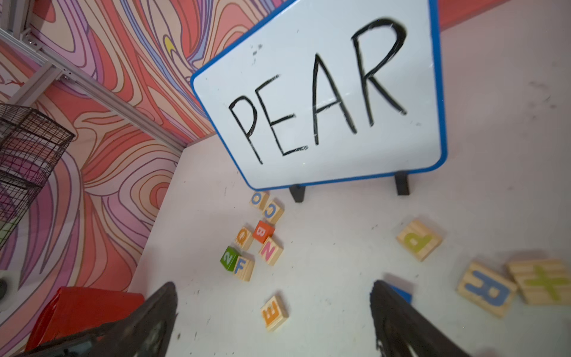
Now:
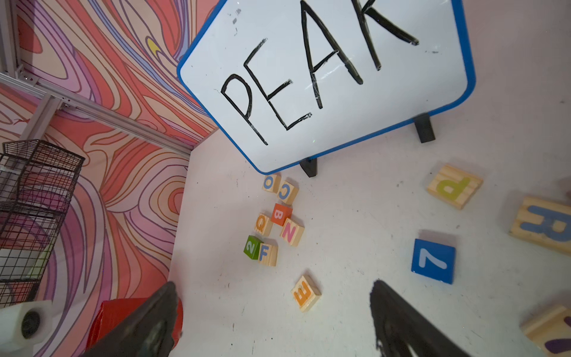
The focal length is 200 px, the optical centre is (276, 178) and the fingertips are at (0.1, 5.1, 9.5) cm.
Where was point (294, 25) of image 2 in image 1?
[306, 71]
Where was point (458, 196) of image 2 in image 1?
[420, 250]
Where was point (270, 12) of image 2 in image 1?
[287, 54]
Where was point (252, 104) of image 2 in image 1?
[256, 126]
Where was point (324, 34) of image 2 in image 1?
[330, 85]
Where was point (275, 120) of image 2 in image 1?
[274, 145]
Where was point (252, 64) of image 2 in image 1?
[262, 92]
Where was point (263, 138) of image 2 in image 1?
[259, 157]
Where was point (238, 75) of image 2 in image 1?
[248, 98]
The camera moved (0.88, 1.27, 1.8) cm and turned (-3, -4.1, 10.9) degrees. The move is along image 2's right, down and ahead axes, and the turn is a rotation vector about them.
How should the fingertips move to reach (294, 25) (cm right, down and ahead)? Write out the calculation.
Match in image 1: (306, 71)
Lens distortion: small, but non-square pixels can throw off triangulation
Depth ≈ 20.4 cm
Right of the camera ≈ 1.8 cm
Down from the camera ≈ -14.6 cm
From the fingertips = (right, down, depth) − fingertips = (1.8, -14.6, 20.4) − (0.1, 5.1, 9.5) = (1.7, -19.7, 10.9) cm
Would the fingertips close on that exact spot? no
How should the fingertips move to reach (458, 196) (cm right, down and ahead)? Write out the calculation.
Match in image 1: (420, 250)
Lens distortion: small, but non-square pixels can throw off triangulation
Depth ≈ 18.5 cm
Right of the camera = (x − centre x) × depth / focal length = (458 − 276) × 18.5 / 200 = 16.8 cm
Down from the camera = (y − centre y) × depth / focal length = (196 − 178) × 18.5 / 200 = 1.7 cm
From the fingertips = (right, down, depth) − fingertips = (16.8, 1.7, 18.5) − (0.1, 5.1, 9.5) = (16.7, -3.4, 9.0) cm
Would the fingertips close on that exact spot? no
